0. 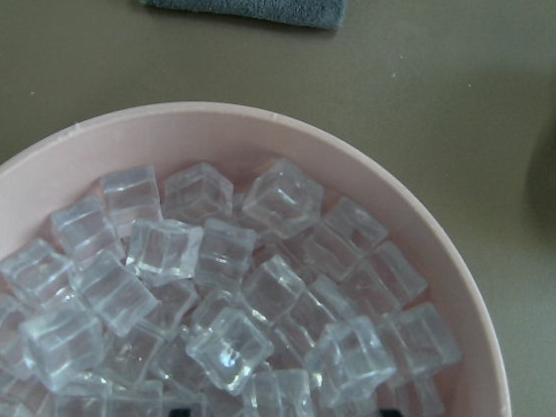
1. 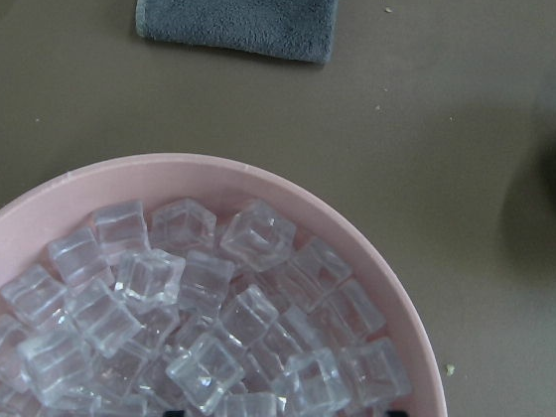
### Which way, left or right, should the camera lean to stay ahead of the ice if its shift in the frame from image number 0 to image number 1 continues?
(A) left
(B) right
B

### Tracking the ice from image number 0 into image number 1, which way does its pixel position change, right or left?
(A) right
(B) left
A

